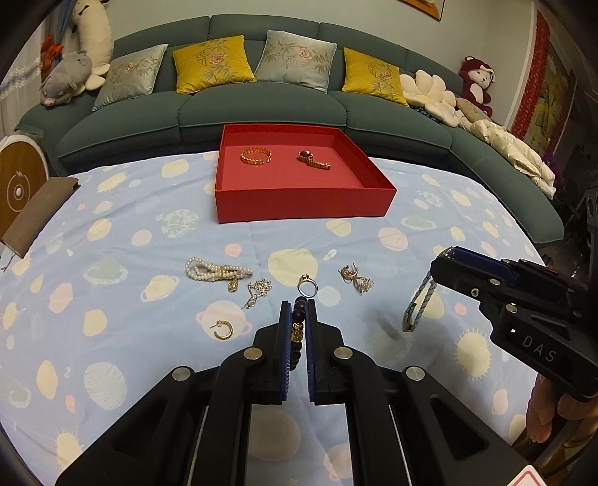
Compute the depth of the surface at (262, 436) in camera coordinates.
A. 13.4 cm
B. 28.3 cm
A
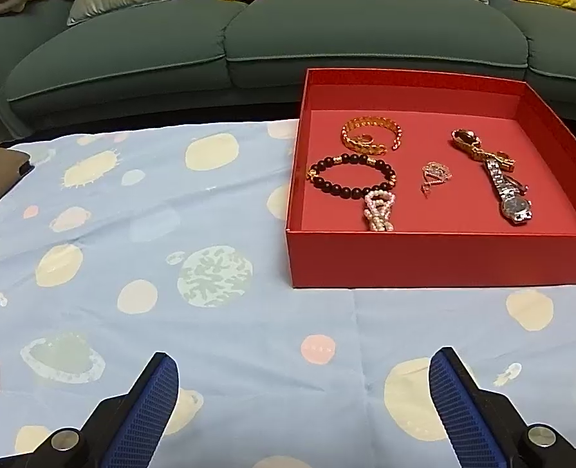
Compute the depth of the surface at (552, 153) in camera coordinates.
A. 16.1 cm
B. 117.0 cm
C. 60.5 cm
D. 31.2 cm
D
